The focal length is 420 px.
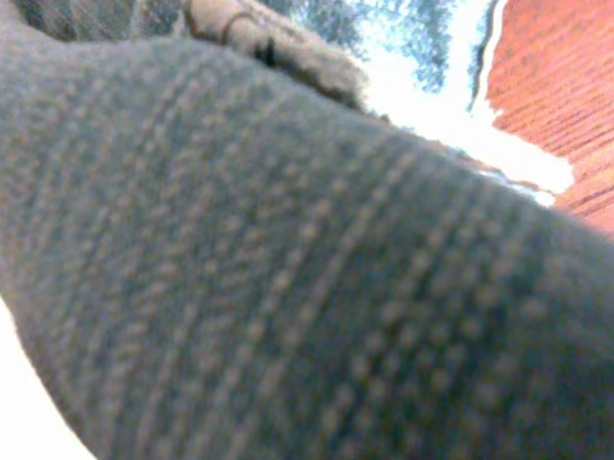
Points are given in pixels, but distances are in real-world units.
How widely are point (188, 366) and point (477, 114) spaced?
0.112 metres

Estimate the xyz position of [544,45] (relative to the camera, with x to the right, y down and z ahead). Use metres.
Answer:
(0.064, -0.050, 0.118)

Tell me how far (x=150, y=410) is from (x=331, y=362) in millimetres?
24

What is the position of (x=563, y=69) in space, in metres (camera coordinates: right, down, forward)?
(0.070, -0.044, 0.119)

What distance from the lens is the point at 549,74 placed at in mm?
120

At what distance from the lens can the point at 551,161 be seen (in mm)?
128

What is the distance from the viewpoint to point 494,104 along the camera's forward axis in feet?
0.409

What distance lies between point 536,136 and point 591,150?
0.62 inches

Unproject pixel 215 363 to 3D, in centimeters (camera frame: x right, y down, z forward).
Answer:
(-1.1, 1.6, 4.9)

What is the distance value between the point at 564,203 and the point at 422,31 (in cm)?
6.8

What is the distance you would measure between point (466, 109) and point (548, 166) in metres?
0.030

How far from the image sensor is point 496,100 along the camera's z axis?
0.407ft

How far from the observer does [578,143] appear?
0.413ft

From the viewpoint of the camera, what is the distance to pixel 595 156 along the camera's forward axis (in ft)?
0.415

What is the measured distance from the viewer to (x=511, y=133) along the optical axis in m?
0.127

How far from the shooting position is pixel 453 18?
0.387 ft

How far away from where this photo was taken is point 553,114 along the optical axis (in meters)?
0.124
